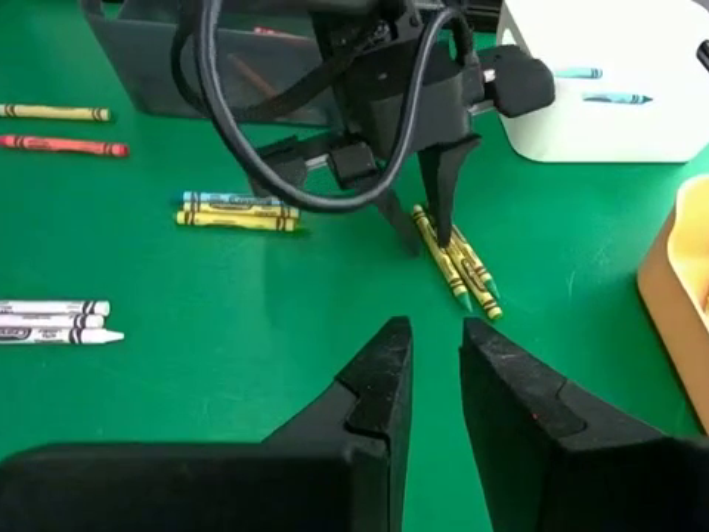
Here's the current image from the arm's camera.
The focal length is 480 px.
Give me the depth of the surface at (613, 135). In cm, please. 36.6 centimeters
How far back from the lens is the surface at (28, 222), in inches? 13.1 inches
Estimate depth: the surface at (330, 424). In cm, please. 6.2 centimeters
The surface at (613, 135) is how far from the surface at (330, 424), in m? 0.391 meters
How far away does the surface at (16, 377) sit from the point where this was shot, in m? 0.272 meters
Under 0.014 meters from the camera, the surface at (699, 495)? no
